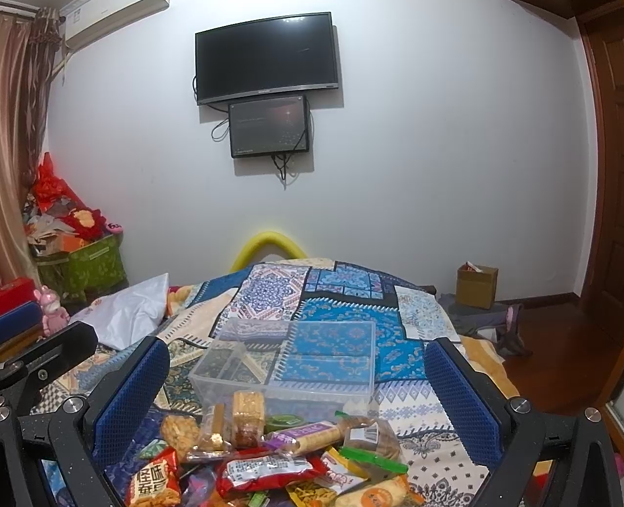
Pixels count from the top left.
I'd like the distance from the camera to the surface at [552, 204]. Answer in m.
approximately 1.41 m

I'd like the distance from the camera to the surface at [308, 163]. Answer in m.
approximately 1.46 m

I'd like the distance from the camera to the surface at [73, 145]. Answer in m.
approximately 1.47 m

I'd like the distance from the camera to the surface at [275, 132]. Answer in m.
approximately 1.35 m

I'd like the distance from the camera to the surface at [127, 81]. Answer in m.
approximately 1.35 m

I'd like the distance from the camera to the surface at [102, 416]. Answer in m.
approximately 0.06 m

